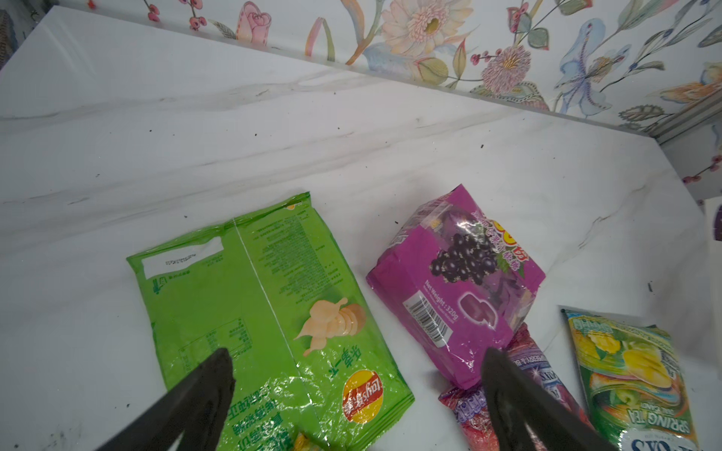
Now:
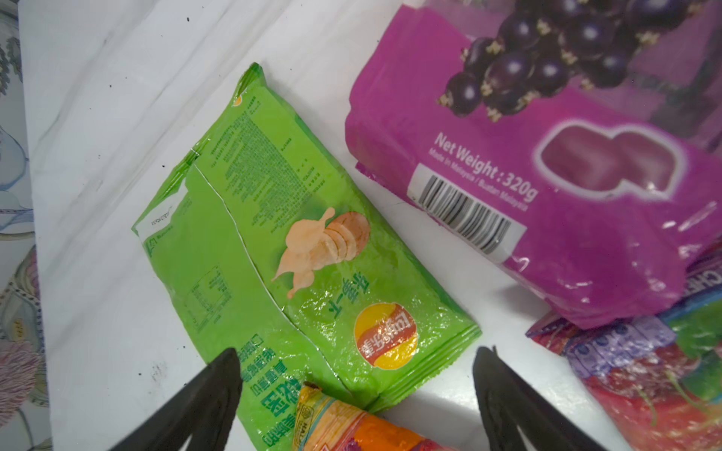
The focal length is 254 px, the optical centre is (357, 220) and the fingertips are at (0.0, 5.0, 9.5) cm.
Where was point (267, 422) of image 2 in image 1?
out of view
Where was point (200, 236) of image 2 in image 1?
[224, 289]
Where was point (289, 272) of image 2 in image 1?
[308, 336]
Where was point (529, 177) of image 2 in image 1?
[455, 309]
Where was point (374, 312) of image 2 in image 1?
[359, 376]
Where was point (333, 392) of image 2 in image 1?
[315, 445]
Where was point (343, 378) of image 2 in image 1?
[327, 431]
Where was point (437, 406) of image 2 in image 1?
out of view
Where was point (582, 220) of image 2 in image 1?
[472, 331]
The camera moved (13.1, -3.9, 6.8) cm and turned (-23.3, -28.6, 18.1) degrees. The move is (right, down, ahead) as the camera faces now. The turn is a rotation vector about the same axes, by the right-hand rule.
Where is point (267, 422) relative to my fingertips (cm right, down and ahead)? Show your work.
Match in image 1: out of view, so can't triangulate
Depth ≈ 16.8 cm
Right of the camera ≈ -6.0 cm
Down from the camera ≈ 12.6 cm
From the fingertips = (right, down, depth) - fingertips = (-6.0, 12.6, 16.8) - (0.0, 5.0, 9.5) = (-6.0, 7.6, 7.3) cm
Would closing now pinch that exact spot? no
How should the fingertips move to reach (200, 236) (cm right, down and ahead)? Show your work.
Match in image 1: (224, 289)
Lens distortion: small
With the camera's turn undone = (224, 289) rotated by (23.3, 28.6, -18.1) degrees = (371, 196)
Shift in x = 371 - 200 = 171 px
Pixels from centre = 371 - 357 = 14 px
Depth = (focal length * move right - pixels from centre * move ahead) / shift = (254 * 13.1 - 14 * 6.8) / 171 = (3327.4 - 95.2) / 171 = 3232.2 / 171 = 18.9 cm
Right of the camera = (x - centre x) * depth / focal length = (200 - 357) * 18.9 / 254 = -11.7 cm
Down from the camera = (y - centre y) * depth / focal length = (236 - 220) * 18.9 / 254 = 1.2 cm
From the fingertips = (right, down, depth) - fingertips = (-11.7, 1.2, 18.9) - (0.0, 5.0, 9.5) = (-11.7, -3.8, 9.4) cm
Would closing now pinch that exact spot? no
